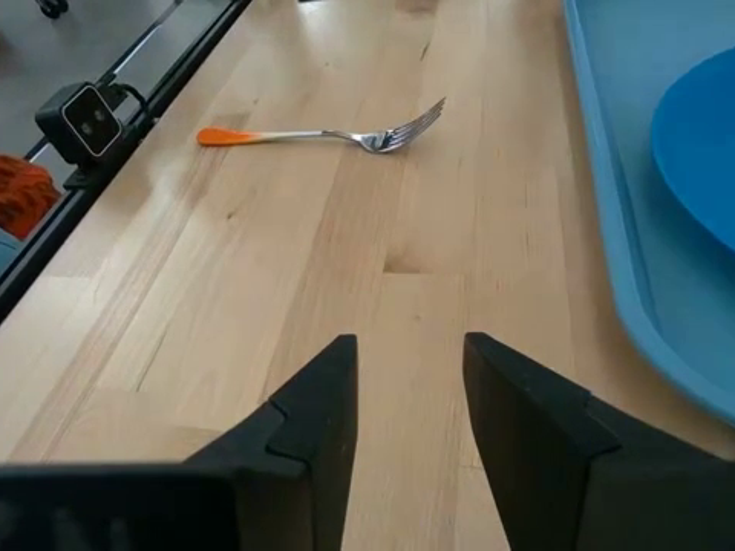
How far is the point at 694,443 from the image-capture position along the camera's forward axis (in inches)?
7.19

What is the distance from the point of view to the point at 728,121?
0.945ft

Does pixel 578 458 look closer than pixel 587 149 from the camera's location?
Yes

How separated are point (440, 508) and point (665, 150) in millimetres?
216

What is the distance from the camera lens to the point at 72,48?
2.795 metres

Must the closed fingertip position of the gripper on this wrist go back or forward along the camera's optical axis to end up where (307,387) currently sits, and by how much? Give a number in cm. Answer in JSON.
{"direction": "back", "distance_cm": 3.3}

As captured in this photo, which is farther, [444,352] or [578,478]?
[444,352]

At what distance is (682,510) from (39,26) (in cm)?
413.9

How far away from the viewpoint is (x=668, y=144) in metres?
0.265

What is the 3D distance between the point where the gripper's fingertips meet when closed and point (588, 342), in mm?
138

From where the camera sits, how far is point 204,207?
33.5cm

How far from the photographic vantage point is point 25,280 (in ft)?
1.055

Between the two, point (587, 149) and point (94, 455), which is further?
point (587, 149)

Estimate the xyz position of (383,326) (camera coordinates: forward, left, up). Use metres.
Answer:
(0.242, -0.008, -0.025)

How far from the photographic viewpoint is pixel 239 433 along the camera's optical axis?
2.47 inches

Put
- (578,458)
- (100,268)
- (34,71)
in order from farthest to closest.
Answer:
(34,71) > (100,268) > (578,458)

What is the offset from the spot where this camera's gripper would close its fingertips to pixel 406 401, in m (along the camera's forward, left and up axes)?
(0.104, -0.006, -0.036)

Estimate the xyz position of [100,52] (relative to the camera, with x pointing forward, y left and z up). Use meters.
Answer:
(2.680, 1.450, 1.209)

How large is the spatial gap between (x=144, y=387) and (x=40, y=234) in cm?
17.9

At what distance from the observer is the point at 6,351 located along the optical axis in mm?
279

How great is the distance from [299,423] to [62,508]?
0.034m

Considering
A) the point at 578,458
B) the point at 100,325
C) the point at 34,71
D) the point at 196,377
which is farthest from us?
the point at 34,71

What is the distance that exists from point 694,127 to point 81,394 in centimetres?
36.1

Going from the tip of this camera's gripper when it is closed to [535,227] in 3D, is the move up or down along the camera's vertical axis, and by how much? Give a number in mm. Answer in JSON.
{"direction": "up", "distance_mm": 45}

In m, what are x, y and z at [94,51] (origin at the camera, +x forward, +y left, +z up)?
(2.699, 1.494, 1.227)

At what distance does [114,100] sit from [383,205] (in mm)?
270

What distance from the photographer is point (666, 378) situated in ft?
0.596
